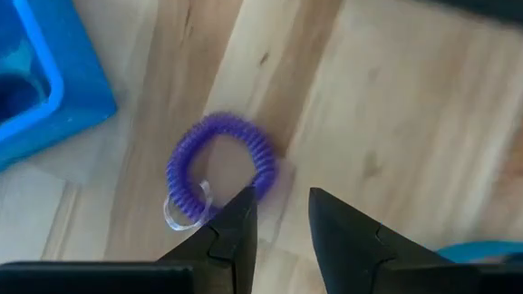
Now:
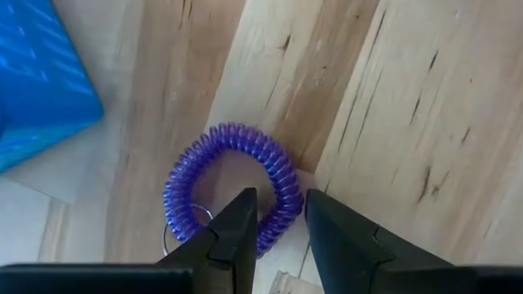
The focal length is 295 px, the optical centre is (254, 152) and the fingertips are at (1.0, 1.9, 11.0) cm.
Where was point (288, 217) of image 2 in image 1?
[265, 191]
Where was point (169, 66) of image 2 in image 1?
[173, 74]
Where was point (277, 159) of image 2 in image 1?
[258, 142]
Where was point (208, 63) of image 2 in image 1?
[203, 73]
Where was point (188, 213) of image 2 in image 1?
[187, 190]
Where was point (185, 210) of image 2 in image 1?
[184, 188]
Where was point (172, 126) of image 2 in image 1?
[173, 119]
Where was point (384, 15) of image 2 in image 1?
[336, 42]
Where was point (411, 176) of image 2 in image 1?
[359, 159]
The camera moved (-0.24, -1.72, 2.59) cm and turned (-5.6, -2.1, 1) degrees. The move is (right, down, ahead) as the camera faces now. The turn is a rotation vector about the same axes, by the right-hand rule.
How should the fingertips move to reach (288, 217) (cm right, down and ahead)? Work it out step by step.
In image 1: (265, 191)
Lens distortion: small
With the camera's turn undone = (265, 191) rotated by (5.6, 2.1, -1) degrees = (276, 162)
Parallax in y = 162 - 217 = -55 px
Pixels from centre = 162 - 152 = 10 px
Depth = (focal length · move down - pixels from centre · move ahead) / parallax = (295 · (-1.72) - 10 · 2.59) / (-55) = (-507.4 - 25.9) / (-55) = -533.3 / (-55) = 9.7 cm
Right of the camera = (x - centre x) · depth / focal length = (288 - 254) · 9.7 / 295 = 1.1 cm
Down from the camera = (y - centre y) · depth / focal length = (217 - 152) · 9.7 / 295 = 2.1 cm
Offset = (right, down, depth) - fingertips = (1.1, 2.1, 9.7) - (1.0, 1.9, 11.0) = (0.1, 0.2, -1.3) cm
If I closed now, would that point be between the fingertips? yes
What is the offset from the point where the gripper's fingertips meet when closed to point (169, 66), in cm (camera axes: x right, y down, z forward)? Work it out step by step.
In image 1: (173, 74)
Lens distortion: small
With the camera's turn undone = (173, 74) rotated by (5.6, 2.1, -1) degrees = (181, 45)
Parallax in y = 45 - 66 = -21 px
Pixels from centre = 45 - 152 = -107 px
Depth = (focal length · move down - pixels from centre · move ahead) / parallax = (295 · (-1.72) - (-107) · 2.59) / (-21) = (-507.4 - (-277.13)) / (-21) = -230.27 / (-21) = 11.0 cm
Right of the camera = (x - centre x) · depth / focal length = (169 - 254) · 11.0 / 295 = -3.2 cm
Down from the camera = (y - centre y) · depth / focal length = (66 - 152) · 11.0 / 295 = -3.2 cm
Offset = (right, down, depth) - fingertips = (-3.2, -3.2, 11.0) - (1.0, 1.9, 11.0) = (-4.2, -5.1, 0.0) cm
If I closed now, would that point be between the fingertips? no
